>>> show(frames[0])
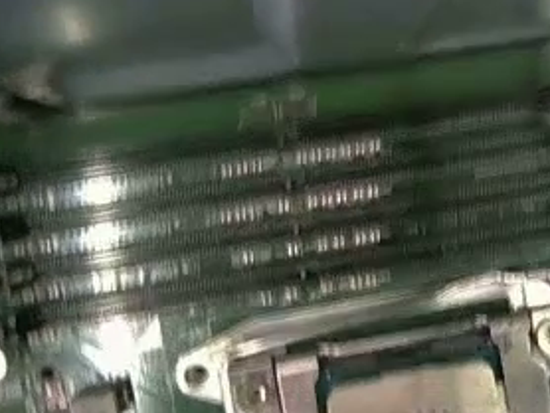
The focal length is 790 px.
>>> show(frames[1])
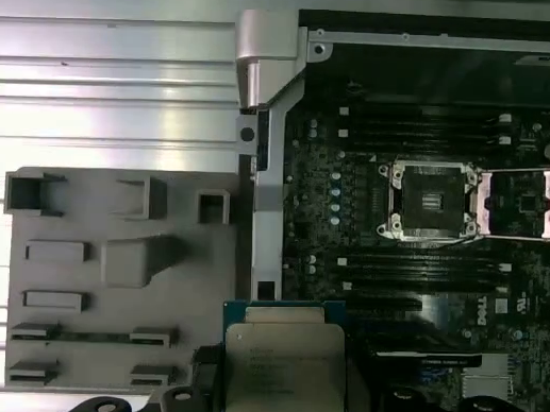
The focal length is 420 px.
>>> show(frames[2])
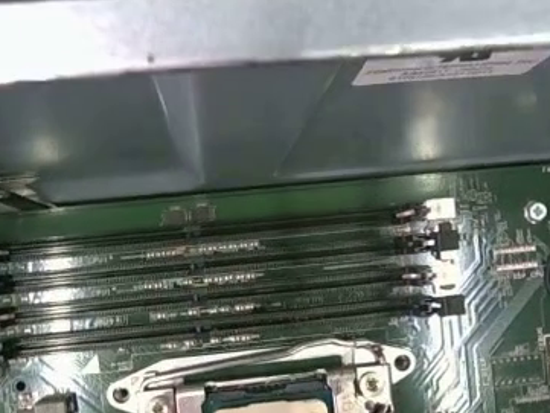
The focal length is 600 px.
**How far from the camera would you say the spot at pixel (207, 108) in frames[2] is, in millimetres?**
114 mm.

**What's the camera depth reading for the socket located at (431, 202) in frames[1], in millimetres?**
395 mm.

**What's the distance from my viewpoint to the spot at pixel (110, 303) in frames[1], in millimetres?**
393 mm.

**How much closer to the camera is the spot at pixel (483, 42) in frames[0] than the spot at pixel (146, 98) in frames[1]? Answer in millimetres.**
233 mm.

